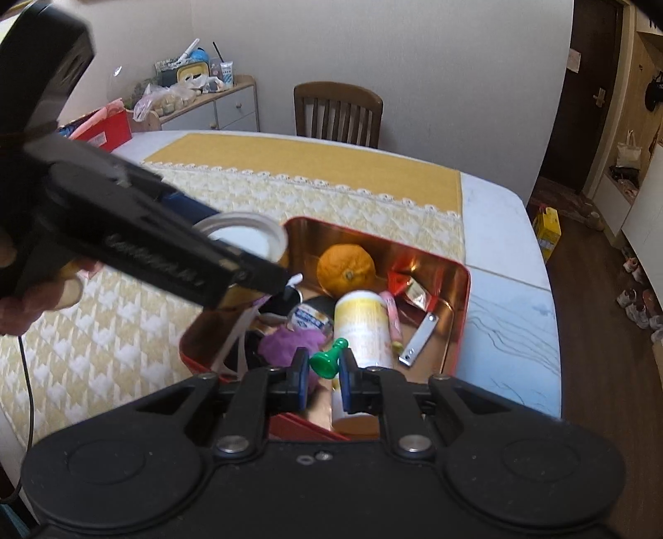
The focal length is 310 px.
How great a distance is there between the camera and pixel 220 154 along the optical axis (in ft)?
1.890

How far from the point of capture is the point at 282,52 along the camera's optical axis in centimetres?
103.7

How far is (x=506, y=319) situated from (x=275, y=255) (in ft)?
0.854

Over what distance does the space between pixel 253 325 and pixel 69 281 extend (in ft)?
0.529

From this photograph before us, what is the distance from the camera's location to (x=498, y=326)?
290 mm

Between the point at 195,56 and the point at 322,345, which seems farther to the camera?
the point at 195,56

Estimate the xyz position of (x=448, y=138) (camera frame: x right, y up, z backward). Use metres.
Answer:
(0.498, 0.589, -1.086)

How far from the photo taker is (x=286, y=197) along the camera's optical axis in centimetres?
44.7

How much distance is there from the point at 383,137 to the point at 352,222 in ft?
3.190

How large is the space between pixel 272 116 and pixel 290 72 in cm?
24.5

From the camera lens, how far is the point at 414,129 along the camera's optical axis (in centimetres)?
111.5

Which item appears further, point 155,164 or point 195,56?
point 195,56

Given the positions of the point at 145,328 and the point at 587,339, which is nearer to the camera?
the point at 145,328

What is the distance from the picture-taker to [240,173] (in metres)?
0.511

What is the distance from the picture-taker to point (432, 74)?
92.9 cm

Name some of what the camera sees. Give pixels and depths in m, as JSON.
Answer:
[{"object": "red tin", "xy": [464, 307], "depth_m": 0.222}, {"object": "pale yellow bottle", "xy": [363, 328], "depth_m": 0.224}, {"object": "wooden chair", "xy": [338, 110], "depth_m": 1.131}, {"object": "metal clip", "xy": [419, 338], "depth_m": 0.260}]

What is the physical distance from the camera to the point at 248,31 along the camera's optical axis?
38.96 inches

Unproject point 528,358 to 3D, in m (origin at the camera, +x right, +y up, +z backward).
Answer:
(0.207, -0.077, -0.259)
